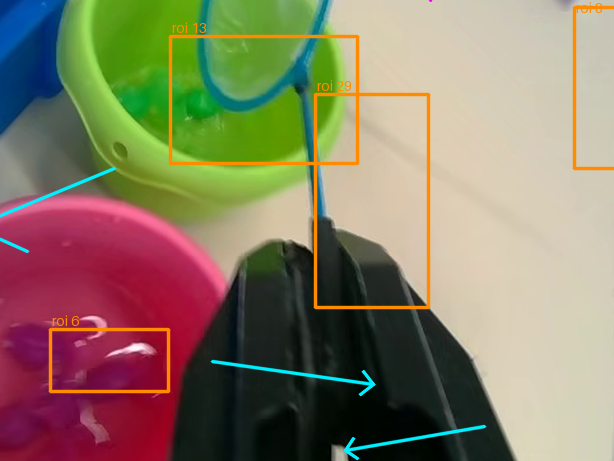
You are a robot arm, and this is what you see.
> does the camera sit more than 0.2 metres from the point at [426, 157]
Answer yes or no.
Yes
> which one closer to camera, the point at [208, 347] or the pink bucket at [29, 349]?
point at [208, 347]
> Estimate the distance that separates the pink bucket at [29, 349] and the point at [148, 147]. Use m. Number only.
0.094
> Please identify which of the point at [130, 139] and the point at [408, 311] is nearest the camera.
point at [408, 311]
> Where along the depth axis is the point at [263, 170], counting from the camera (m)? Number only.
0.194
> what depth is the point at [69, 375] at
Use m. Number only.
0.196
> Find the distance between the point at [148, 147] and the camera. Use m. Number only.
0.177
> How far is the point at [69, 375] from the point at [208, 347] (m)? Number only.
0.160
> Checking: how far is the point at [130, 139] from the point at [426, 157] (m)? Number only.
0.237
